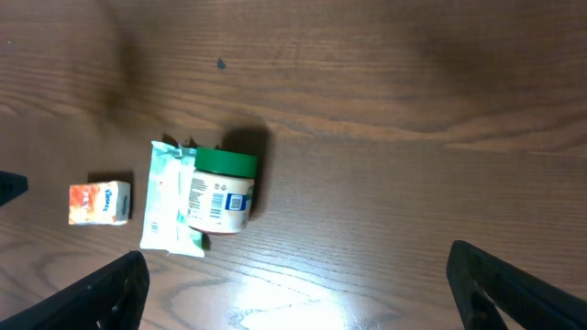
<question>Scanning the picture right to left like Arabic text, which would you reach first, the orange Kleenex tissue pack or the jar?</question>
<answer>The jar.</answer>
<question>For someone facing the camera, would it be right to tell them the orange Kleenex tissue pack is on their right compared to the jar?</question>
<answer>Yes.</answer>
